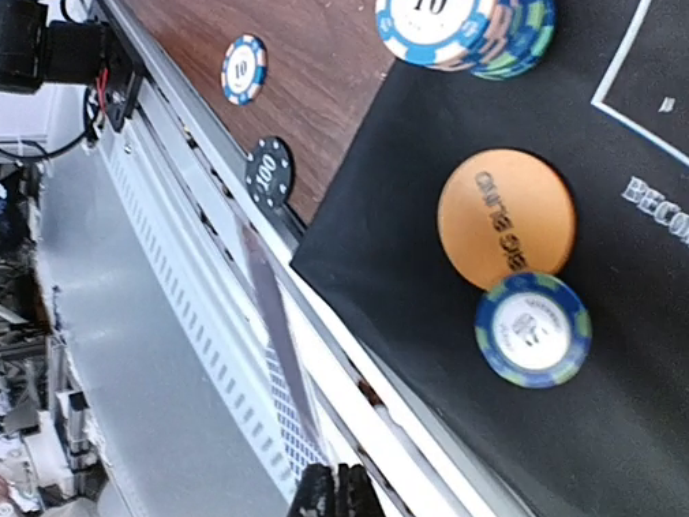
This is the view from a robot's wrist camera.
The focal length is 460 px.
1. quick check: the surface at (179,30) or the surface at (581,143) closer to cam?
surface at (581,143)
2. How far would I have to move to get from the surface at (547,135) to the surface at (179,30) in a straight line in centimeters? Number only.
27.3
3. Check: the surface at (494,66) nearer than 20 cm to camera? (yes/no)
yes
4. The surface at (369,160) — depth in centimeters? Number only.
17.9
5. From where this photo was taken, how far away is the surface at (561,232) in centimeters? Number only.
13.6
